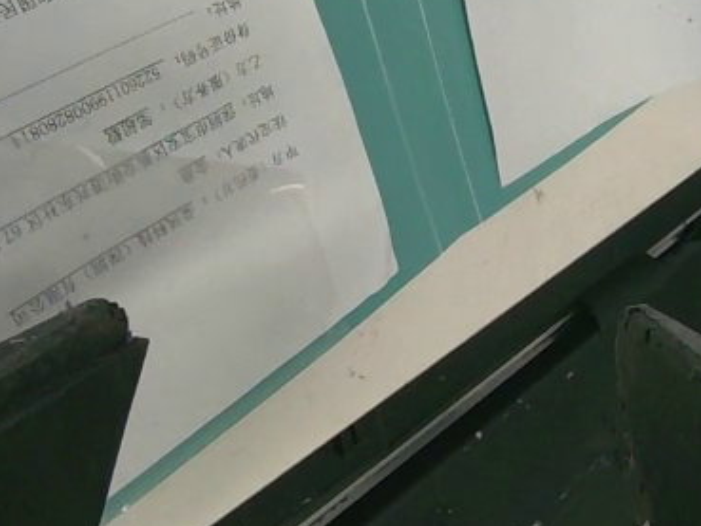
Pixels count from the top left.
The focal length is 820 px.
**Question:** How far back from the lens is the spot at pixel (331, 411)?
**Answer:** 26.2 cm

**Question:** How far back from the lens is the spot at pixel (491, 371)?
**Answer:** 31.7 cm

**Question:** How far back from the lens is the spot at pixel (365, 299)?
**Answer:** 25.8 cm

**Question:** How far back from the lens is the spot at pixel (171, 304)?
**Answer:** 21.6 cm

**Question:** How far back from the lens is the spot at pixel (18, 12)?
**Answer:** 17.6 cm

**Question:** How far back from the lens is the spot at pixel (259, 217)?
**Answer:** 22.7 cm

